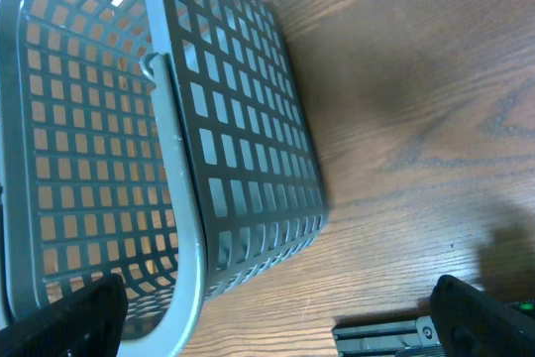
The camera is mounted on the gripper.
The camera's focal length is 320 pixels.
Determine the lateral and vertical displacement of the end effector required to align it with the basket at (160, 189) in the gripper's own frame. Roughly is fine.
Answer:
Left: 15 centimetres, then down: 13 centimetres
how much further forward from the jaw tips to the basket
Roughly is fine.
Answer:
Roughly 31 centimetres
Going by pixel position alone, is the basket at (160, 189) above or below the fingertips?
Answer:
Above
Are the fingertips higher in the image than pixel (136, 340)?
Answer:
Yes
